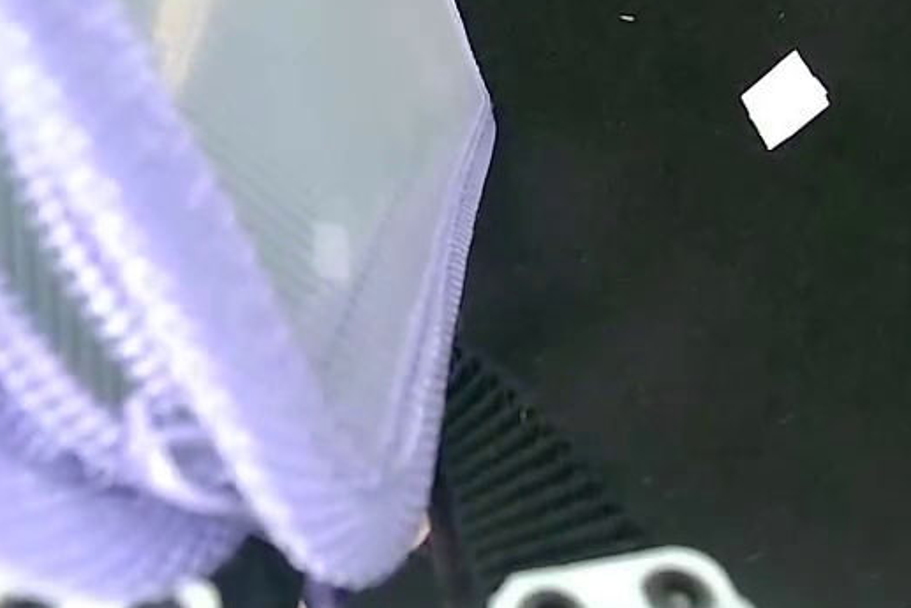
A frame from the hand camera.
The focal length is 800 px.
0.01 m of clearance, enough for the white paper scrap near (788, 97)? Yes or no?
No
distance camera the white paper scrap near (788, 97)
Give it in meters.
The white paper scrap near (788, 97) sits about 0.258 m away.
